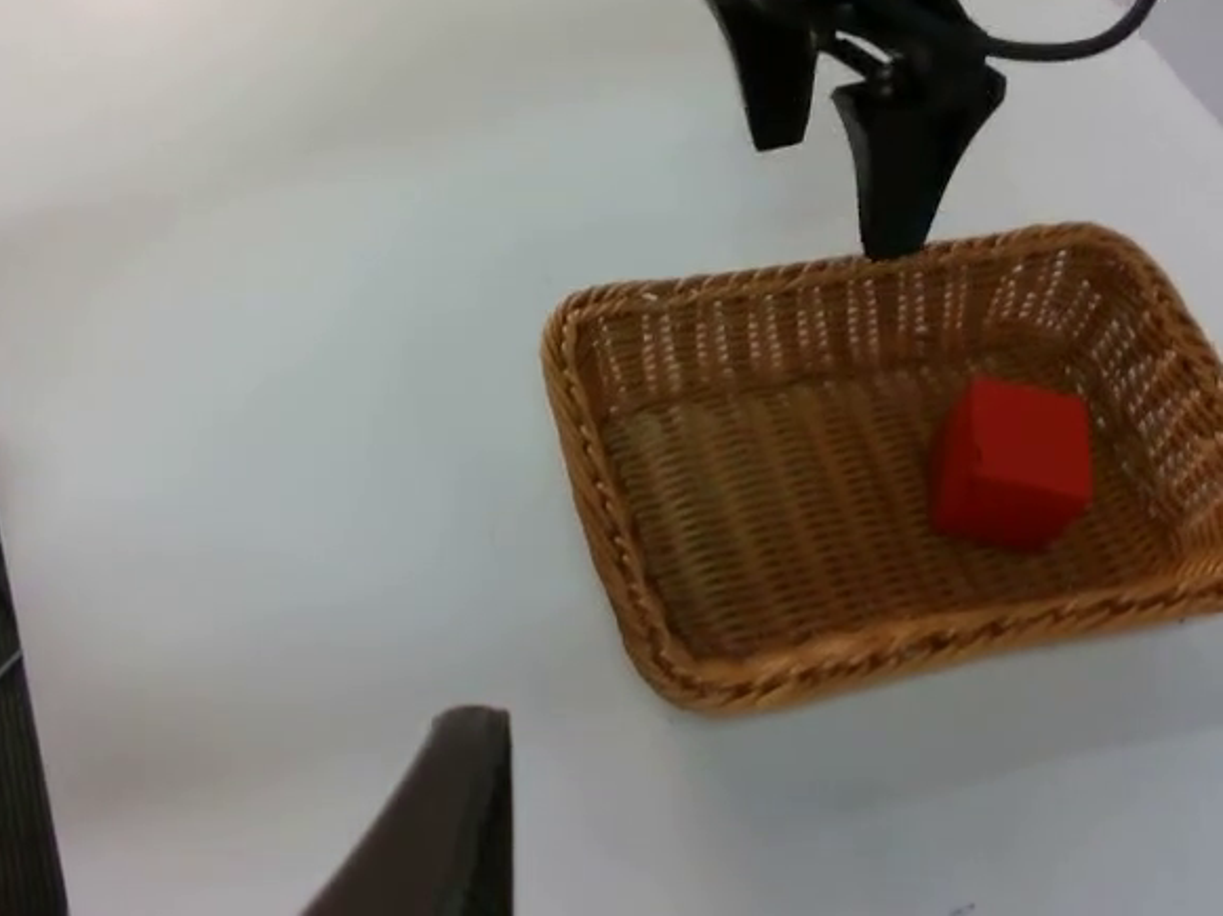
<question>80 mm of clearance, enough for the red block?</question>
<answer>Yep</answer>
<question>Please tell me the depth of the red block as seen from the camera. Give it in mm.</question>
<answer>534 mm</answer>
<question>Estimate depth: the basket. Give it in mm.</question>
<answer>593 mm</answer>
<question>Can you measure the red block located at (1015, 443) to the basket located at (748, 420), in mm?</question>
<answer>117 mm</answer>
